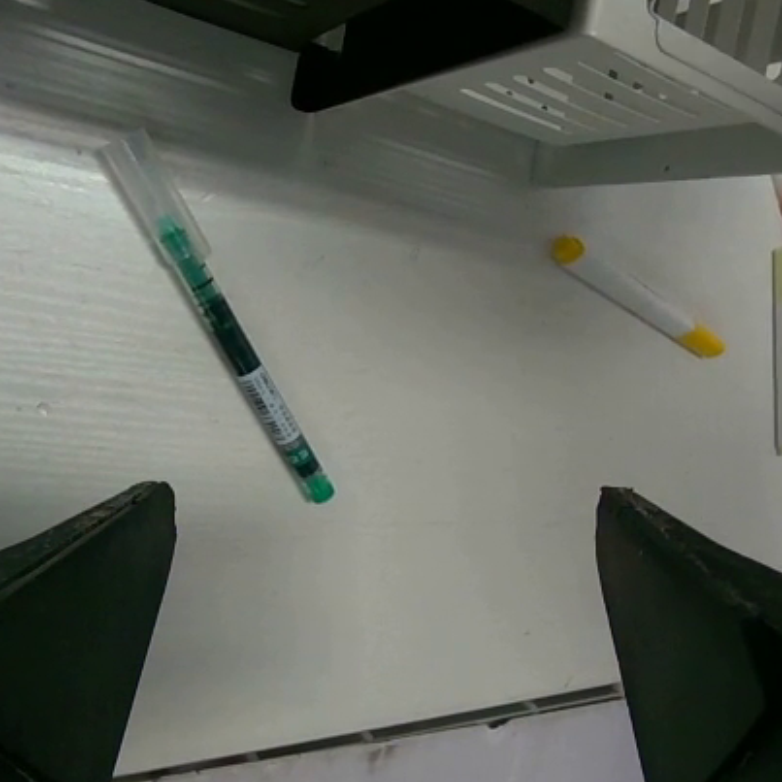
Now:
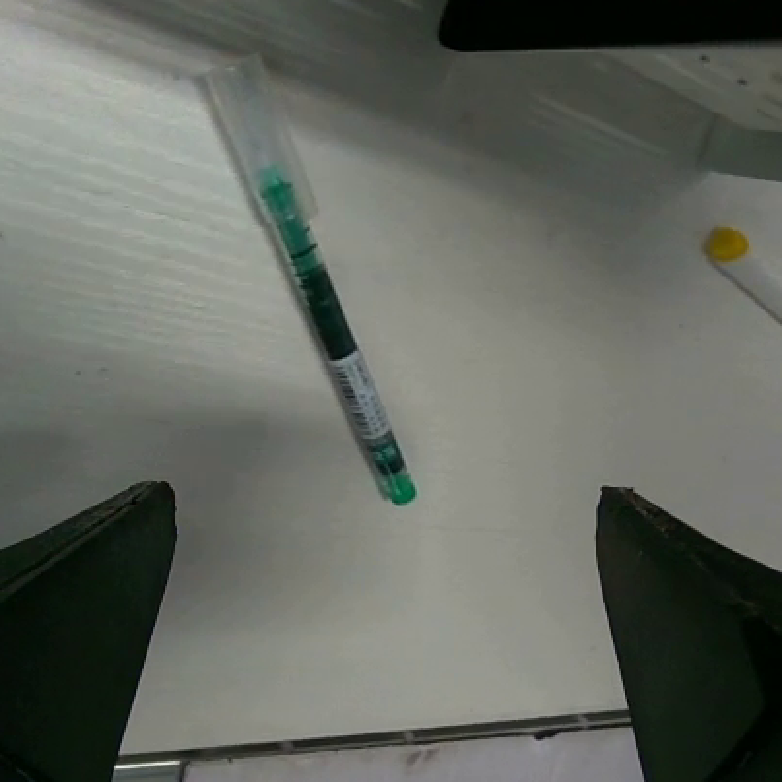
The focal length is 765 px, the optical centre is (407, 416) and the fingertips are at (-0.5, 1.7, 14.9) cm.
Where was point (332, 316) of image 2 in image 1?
[234, 336]
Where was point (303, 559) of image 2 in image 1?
[239, 564]
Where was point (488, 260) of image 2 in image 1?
[363, 281]
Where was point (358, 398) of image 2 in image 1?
[268, 408]
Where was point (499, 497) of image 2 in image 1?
[410, 490]
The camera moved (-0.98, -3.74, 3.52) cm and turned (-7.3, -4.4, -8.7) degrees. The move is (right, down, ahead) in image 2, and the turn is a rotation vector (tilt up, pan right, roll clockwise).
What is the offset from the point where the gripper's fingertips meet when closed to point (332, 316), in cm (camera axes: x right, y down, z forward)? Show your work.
In image 1: (234, 336)
Lens distortion: small
Without the rotation = (234, 336) rotated by (7.3, 4.4, 8.7) degrees = (313, 216)
Disparity in y = 216 − 316 = -100 px
Pixels from centre = 216 − 416 = -200 px
Depth = (focal length × move down − pixels from centre × move ahead) ÷ disparity = (765 × (-3.74) − (-200) × 3.52) ÷ (-100) = (-2861.1 − (-704)) ÷ (-100) = -2157.1 ÷ (-100) = 21.6 cm
Right of the camera = (x − centre x) × depth ÷ focal length = (332 − 407) × 21.6 ÷ 765 = -2.1 cm
Down from the camera = (y − centre y) × depth ÷ focal length = (316 − 416) × 21.6 ÷ 765 = -2.8 cm
From the fingertips = (right, down, depth) − fingertips = (-2.1, -2.8, 21.6) − (-0.5, 1.7, 14.9) = (-1.6, -4.5, 6.7) cm
Between the fingers? no
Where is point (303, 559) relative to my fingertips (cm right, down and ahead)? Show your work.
In image 1: (239, 564)
Lens distortion: small
Without the rotation = (239, 564) rotated by (7.3, 4.4, 8.7) degrees = (289, 442)
Disparity in y = 442 − 559 = -117 px
Pixels from centre = 442 − 416 = 26 px
Depth = (focal length × move down − pixels from centre × move ahead) ÷ disparity = (765 × (-3.74) − 26 × 3.52) ÷ (-117) = (-2861.1 − 91.52) ÷ (-117) = -2952.62 ÷ (-117) = 25.2 cm
Right of the camera = (x − centre x) × depth ÷ focal length = (303 − 407) × 25.2 ÷ 765 = -3.4 cm
Down from the camera = (y − centre y) × depth ÷ focal length = (559 − 416) × 25.2 ÷ 765 = 4.7 cm
From the fingertips = (right, down, depth) − fingertips = (-3.4, 4.7, 25.2) − (-0.5, 1.7, 14.9) = (-2.9, 3.0, 10.3) cm
Between the fingers? no
